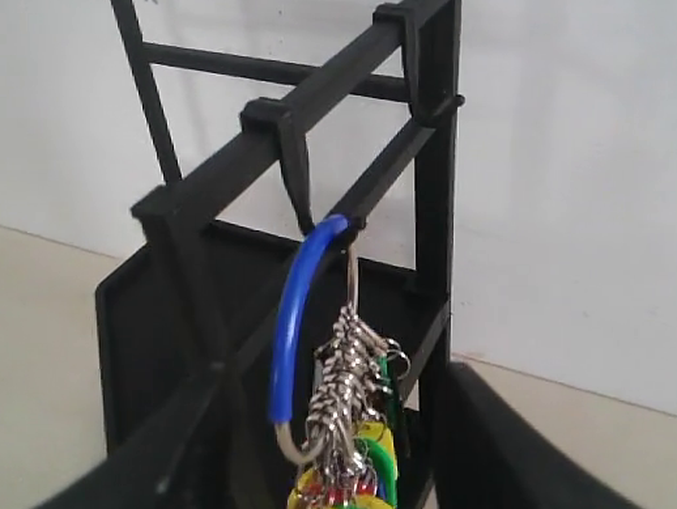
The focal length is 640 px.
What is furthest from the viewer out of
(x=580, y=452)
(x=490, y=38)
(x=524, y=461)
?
(x=580, y=452)

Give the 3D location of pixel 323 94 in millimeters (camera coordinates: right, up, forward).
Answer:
(-5, 53, 214)

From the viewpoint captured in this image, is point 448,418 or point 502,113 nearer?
point 448,418

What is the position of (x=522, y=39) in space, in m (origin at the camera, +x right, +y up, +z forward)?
(0.118, 0.138, 0.412)

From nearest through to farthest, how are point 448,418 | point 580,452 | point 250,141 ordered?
point 448,418 → point 250,141 → point 580,452

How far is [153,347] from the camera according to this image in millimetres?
430

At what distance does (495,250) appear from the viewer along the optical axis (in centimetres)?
52.5

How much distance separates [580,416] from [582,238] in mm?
170

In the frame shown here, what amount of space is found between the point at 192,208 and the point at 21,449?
0.525 meters

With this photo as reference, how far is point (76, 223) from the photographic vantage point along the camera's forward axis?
0.796 metres

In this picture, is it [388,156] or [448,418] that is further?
[388,156]

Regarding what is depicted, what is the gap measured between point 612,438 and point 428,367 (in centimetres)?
18.5

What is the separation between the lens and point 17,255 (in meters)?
0.829

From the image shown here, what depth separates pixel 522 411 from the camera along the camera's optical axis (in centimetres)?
56.8

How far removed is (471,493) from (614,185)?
1.305ft

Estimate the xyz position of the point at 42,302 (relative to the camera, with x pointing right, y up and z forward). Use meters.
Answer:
(-0.341, -0.055, 0.749)

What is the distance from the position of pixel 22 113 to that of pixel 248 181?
0.625 metres

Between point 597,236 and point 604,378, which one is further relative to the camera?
point 604,378

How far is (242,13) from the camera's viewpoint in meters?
0.505

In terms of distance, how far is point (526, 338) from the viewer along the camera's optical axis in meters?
0.570

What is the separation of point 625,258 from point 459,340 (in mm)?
183

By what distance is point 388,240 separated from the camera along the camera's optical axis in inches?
22.46

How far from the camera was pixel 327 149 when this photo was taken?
1.789 feet
